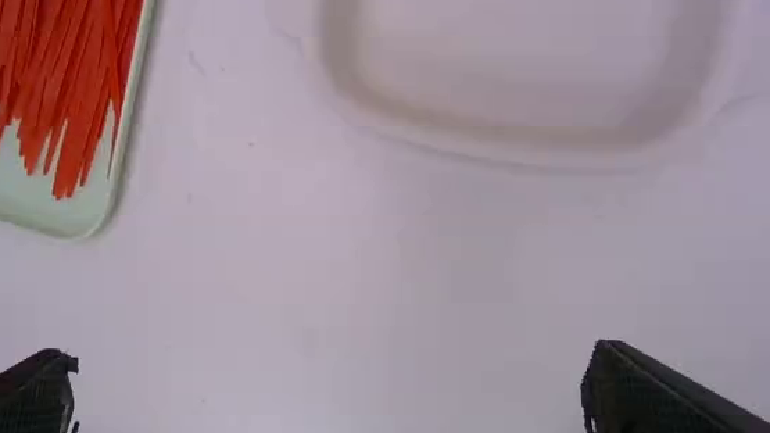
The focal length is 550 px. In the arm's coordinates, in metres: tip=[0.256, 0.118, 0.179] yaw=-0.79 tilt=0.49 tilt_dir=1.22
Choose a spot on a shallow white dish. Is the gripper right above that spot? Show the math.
Shallow white dish: pixel (502, 0)
Where the gripper would land: (418, 234)
Gap right in the picture ≈ 0.046 m
Gap up in the picture ≈ 0.126 m
Picture right, in the arm's axes = (cos(yaw), sin(yaw)) = (cos(-0.79), sin(-0.79)) = (0.704, -0.710)
Picture up, in the arm's axes = (-sin(yaw), cos(yaw)) = (0.710, 0.704)
Move = gap right · picture right + gap up · picture up = 0.046 · (0.704, -0.710) + 0.126 · (0.710, 0.704) = (0.122, 0.056) m
New position = tip + move = (0.256, 0.118) + (0.122, 0.056) = (0.378, 0.174) m
Length of the move = √(0.122² + 0.056²) = 0.134 m
Lined up (within 0.02 m)? 0.134 ≥ 0.02, so no
